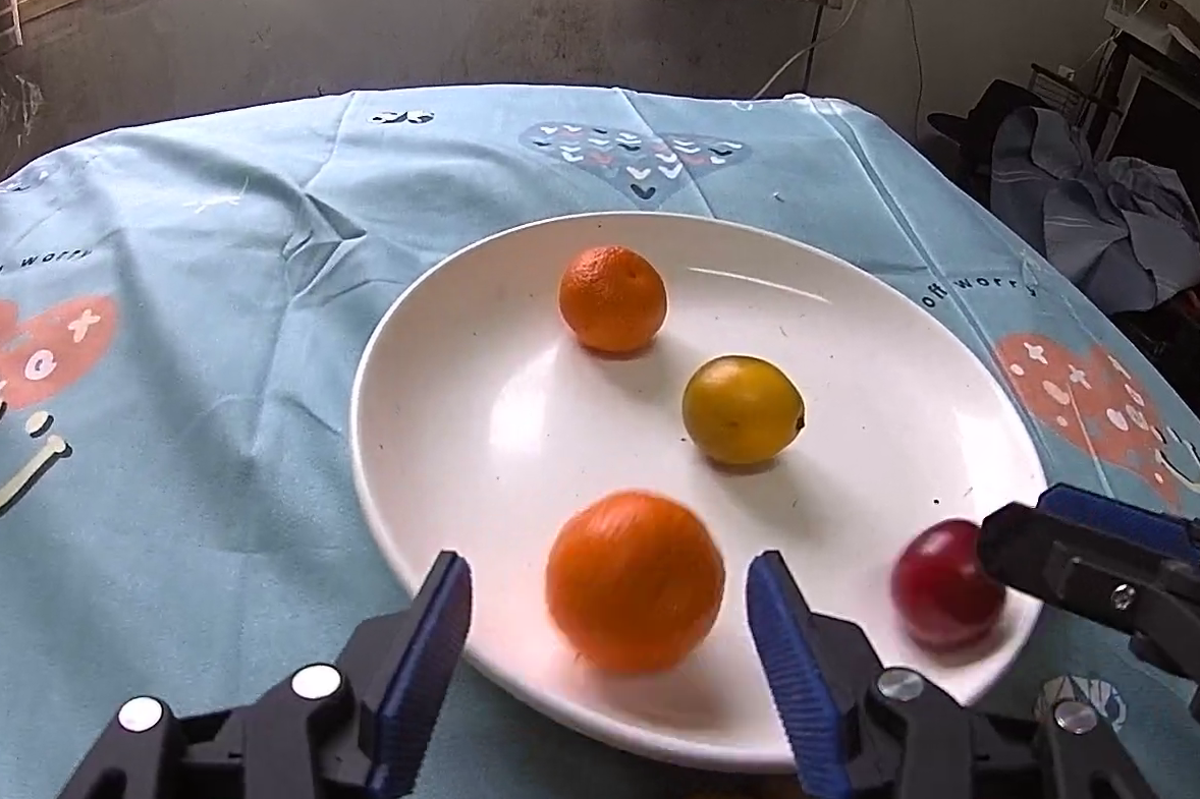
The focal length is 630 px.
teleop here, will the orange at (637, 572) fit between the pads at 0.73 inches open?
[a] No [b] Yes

a

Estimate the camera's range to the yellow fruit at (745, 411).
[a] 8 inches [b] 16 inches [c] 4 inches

a

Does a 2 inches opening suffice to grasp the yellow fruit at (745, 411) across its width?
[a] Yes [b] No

a

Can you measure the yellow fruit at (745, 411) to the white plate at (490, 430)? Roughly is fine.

3 inches.

